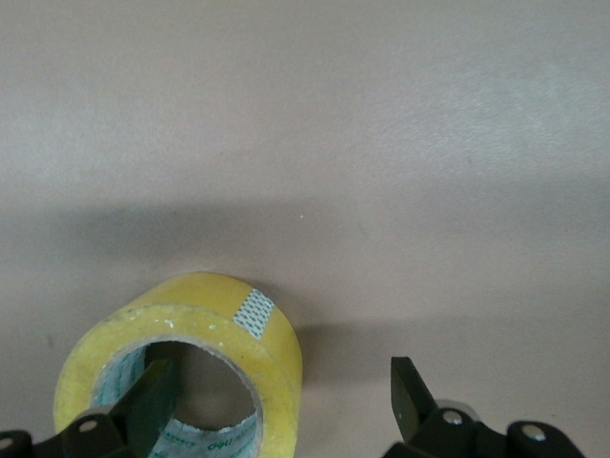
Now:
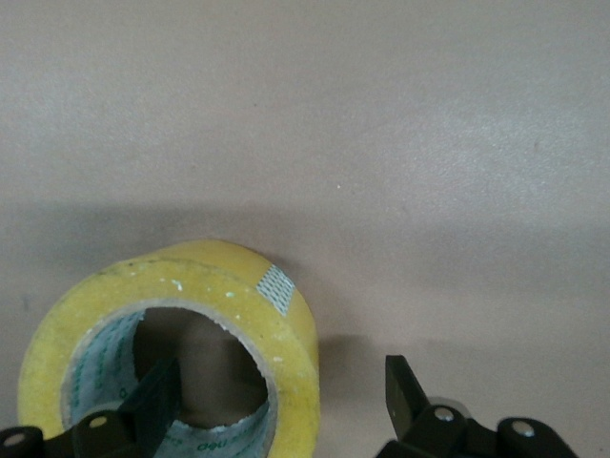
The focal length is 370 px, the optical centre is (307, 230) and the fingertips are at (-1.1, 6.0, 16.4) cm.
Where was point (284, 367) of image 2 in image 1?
[264, 380]
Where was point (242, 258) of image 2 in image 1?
[223, 289]
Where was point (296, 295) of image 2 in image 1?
[275, 312]
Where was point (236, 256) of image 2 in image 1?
[218, 289]
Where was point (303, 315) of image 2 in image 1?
[280, 331]
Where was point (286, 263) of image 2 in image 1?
[265, 285]
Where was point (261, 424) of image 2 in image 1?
[255, 424]
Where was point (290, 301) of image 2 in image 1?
[266, 322]
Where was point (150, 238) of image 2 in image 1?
[146, 276]
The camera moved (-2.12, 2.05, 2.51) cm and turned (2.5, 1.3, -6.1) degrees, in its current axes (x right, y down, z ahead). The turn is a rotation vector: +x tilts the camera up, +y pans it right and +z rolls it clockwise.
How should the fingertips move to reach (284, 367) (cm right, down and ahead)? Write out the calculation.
Same point in image 1: (264, 380)
Lens distortion: small
Corrected for the turn = (264, 380) rotated by (-2.5, -1.3, 6.1) degrees = (238, 394)
Parallax in x = 238 - 284 = -46 px
Pixels from centre = 238 - 307 = -69 px
Depth = (focal length * move right - pixels from centre * move ahead) / parallax = (370 * (-2.12) - (-69) * 2.51) / (-46) = (-784.4 - (-173.19)) / (-46) = -611.21 / (-46) = 13.3 cm
Right of the camera = (x - centre x) * depth / focal length = (284 - 307) * 13.3 / 370 = -0.8 cm
Down from the camera = (y - centre y) * depth / focal length = (367 - 230) * 13.3 / 370 = 4.9 cm
Offset = (right, down, depth) - fingertips = (-0.8, 4.9, 13.3) - (-1.1, 6.0, 16.4) = (0.3, -1.1, -3.1) cm
Between the fingers? maybe
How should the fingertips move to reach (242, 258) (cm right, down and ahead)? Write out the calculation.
Same point in image 1: (223, 289)
Lens distortion: small
Corrected for the turn = (223, 289) rotated by (-2.5, -1.3, 6.1) degrees = (207, 296)
Parallax in y = 296 - 258 = 38 px
Pixels from centre = 296 - 230 = 66 px
Depth = (focal length * move down - pixels from centre * move ahead) / parallax = (370 * 2.05 - 66 * 2.51) / 38 = (758.5 - 165.66) / 38 = 592.84 / 38 = 15.6 cm
Right of the camera = (x - centre x) * depth / focal length = (242 - 307) * 15.6 / 370 = -2.7 cm
Down from the camera = (y - centre y) * depth / focal length = (258 - 230) * 15.6 / 370 = 1.2 cm
Offset = (right, down, depth) - fingertips = (-2.7, 1.2, 15.6) - (-1.1, 6.0, 16.4) = (-1.6, -4.8, -0.8) cm
Between the fingers? no
